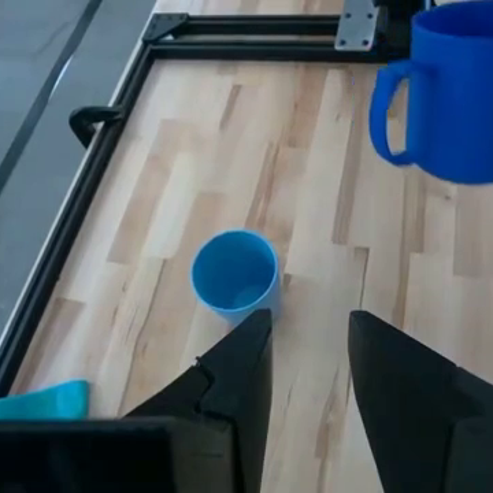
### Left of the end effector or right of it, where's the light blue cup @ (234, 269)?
Should be left.

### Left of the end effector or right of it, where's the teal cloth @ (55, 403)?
Should be left.

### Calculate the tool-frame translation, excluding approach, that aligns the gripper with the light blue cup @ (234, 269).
It's 4.8 centimeters left and 11.7 centimeters down.

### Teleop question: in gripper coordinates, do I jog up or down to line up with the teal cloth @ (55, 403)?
The gripper should go down.

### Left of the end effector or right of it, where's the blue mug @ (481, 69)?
Should be right.

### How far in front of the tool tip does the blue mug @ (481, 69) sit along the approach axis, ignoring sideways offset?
Around 14.3 centimeters forward.

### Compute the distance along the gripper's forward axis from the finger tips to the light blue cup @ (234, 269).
Roughly 32.5 centimeters ahead of the tips.

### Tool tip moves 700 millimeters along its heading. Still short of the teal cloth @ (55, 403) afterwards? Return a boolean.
False

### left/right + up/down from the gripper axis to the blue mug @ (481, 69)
Go 9.5 centimeters right and 6.6 centimeters up.

